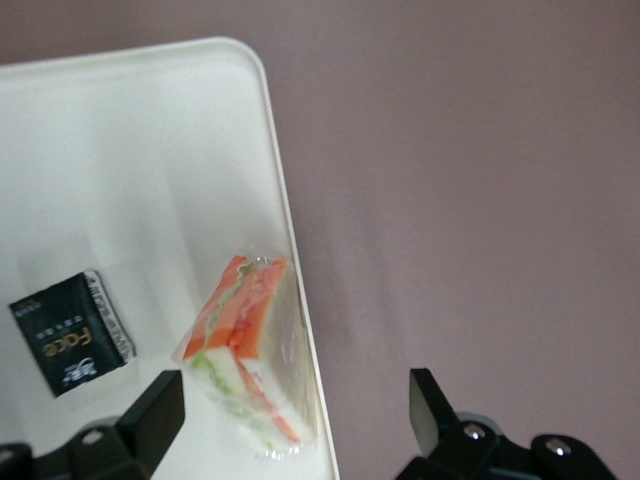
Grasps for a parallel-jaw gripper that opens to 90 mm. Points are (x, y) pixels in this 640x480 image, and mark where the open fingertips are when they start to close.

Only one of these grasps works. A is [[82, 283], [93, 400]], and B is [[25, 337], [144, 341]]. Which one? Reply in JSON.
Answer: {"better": "B", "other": "finger_hits_object"}

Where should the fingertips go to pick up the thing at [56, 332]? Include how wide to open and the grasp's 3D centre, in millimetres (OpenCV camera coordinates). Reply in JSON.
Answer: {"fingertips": [[66, 272], [101, 384]], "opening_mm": 86, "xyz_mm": [-177, 65, 281]}

